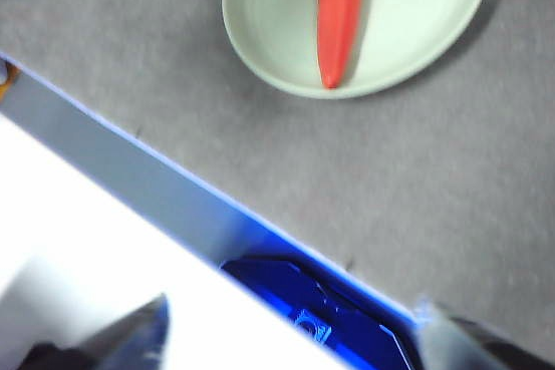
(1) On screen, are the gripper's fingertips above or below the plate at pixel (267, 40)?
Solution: below
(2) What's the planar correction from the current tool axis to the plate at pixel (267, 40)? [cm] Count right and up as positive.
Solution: -2.3, +7.5
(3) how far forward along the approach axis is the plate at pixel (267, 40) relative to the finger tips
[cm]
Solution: 28.4
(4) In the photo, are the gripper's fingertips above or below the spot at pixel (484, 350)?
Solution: above
